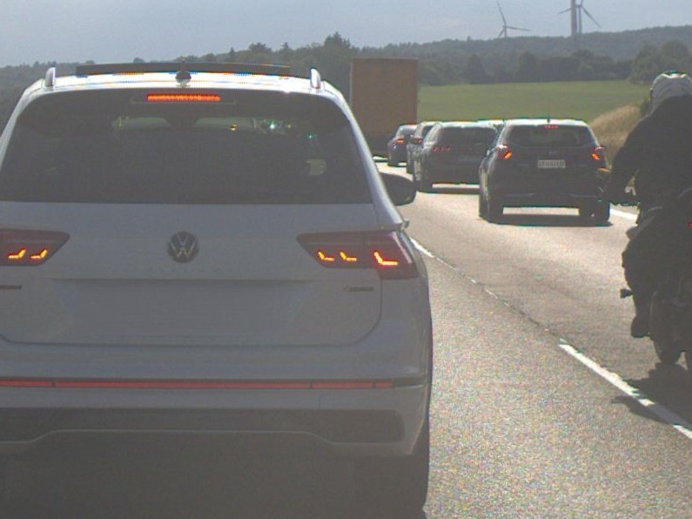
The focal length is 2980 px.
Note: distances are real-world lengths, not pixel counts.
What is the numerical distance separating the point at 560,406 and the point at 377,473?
4799 millimetres

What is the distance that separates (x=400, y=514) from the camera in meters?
10.6

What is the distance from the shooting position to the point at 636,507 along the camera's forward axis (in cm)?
1162

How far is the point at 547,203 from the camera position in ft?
140

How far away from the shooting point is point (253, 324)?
33.3 feet

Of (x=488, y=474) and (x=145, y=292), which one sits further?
(x=488, y=474)

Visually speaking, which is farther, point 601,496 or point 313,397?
point 601,496

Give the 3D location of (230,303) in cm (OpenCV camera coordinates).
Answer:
(-39, 15, 1016)

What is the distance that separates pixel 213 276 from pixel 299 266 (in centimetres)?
30

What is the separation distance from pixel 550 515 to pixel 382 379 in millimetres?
1398

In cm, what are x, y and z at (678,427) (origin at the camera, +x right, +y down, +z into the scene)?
(161, 81, 1458)

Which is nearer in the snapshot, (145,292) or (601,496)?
(145,292)

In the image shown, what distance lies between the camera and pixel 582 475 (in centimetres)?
1263

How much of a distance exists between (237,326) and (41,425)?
2.43ft

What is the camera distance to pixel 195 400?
32.9 ft

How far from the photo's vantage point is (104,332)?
1012cm

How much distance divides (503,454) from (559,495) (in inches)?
59.6

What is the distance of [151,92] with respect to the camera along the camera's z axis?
10.4m

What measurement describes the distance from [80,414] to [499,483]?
276 cm

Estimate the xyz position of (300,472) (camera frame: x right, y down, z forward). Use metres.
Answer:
(-0.15, 0.71, 10.11)

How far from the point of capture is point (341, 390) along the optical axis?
1013 cm
